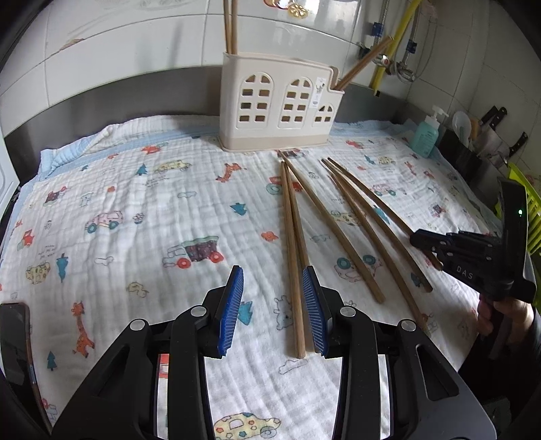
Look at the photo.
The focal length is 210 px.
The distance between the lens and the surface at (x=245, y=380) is 11 cm.
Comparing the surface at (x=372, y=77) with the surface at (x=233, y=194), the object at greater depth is the surface at (x=372, y=77).
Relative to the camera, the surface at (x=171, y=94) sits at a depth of 29 cm.
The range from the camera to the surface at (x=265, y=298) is 16 cm.
